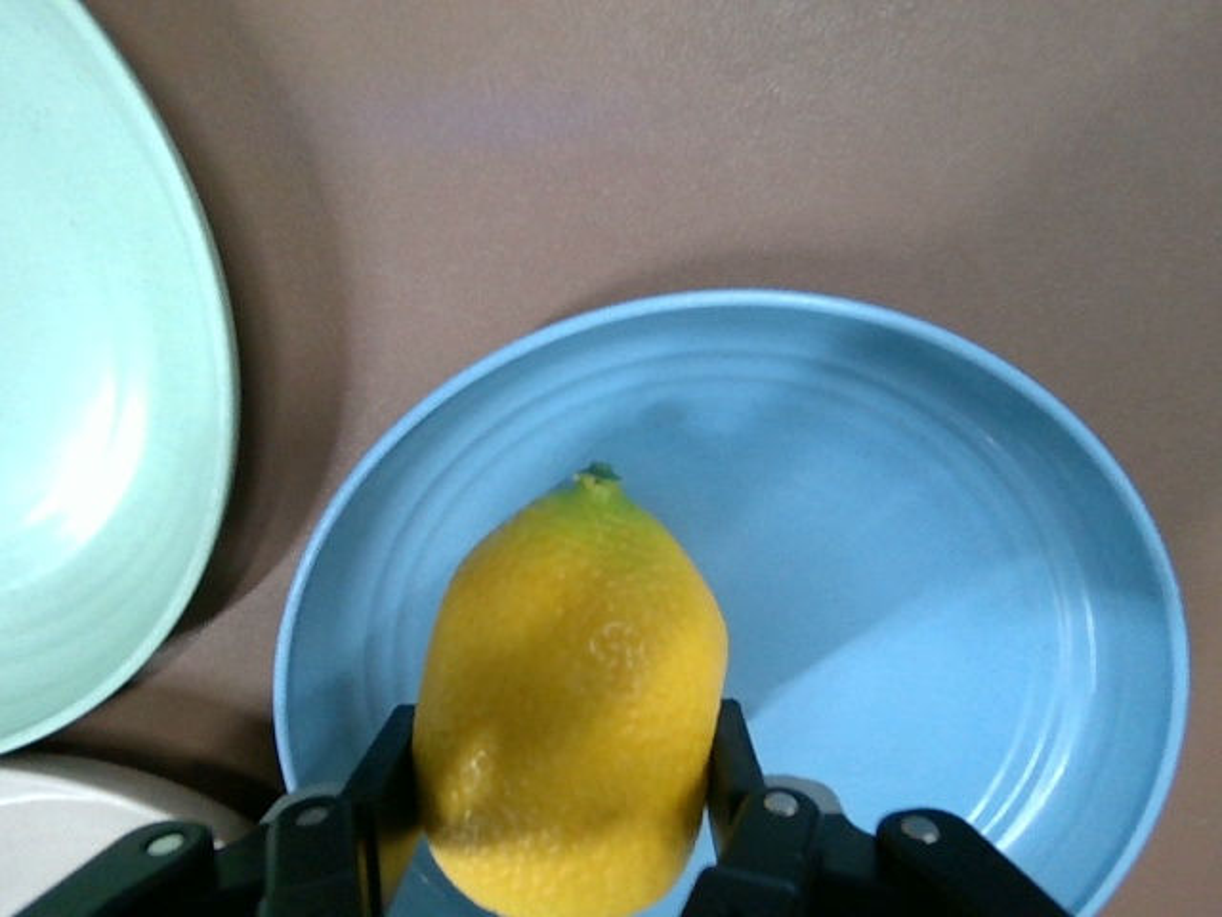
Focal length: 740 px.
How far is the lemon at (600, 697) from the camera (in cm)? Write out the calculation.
True span ≈ 5.3 cm
Edge pixels: (425, 669), (715, 716)
Apparent span = √((715 - 425)² + (716 - 669)²) = 294 px
Depth = focal length × true span / apparent span = 740 × 5.3 / 294 = 13.3 cm
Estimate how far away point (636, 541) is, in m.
0.137
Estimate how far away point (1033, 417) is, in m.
0.153
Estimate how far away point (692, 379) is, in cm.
15.8
